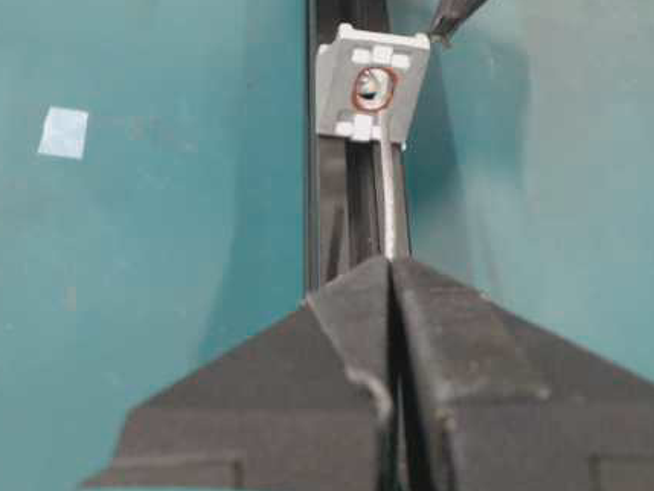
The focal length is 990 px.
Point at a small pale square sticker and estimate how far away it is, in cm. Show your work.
Pixel: (66, 124)
Opposite edges: (42, 129), (85, 136)
Span in pixels = √((85 − 42)² + (136 − 129)²) = 44 px
True span ≈ 1.1 cm
Depth = focal length × true span / span in pixels = 990 × 1.1 / 44 = 24.8 cm
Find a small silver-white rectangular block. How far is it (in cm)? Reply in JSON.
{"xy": [371, 73], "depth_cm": 20.6}
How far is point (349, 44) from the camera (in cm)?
20.0
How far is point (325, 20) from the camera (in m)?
0.25
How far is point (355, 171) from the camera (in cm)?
21.6
